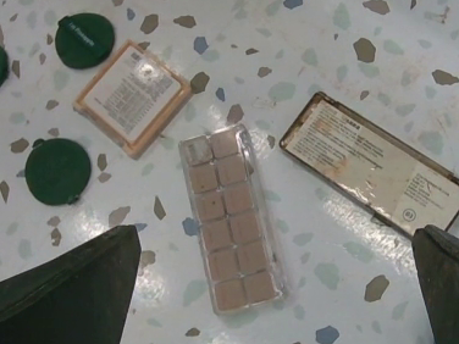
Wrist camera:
Printed on a clear overhead transparency and flipped over, which side of the palette located at [217, 160] would the round green disc located at [57, 168] show up on, left or right?
=> right
Printed on a clear overhead transparency and flipped over, which side of the round green disc located at [57, 168] would the palette located at [217, 160] show up on, right or left?
=> left
